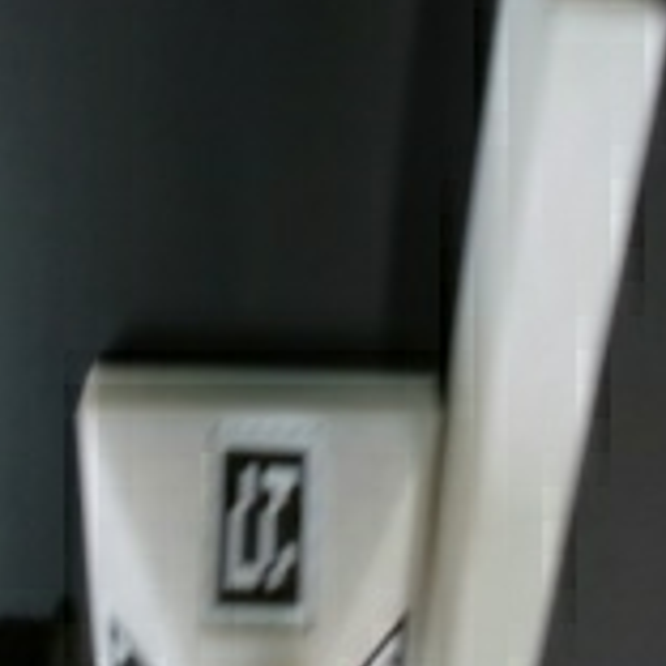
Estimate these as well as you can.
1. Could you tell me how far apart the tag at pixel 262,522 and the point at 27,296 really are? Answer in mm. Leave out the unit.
63
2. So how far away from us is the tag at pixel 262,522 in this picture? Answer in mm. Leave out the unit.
163
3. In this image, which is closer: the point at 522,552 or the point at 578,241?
point at 578,241
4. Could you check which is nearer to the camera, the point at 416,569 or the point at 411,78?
point at 411,78
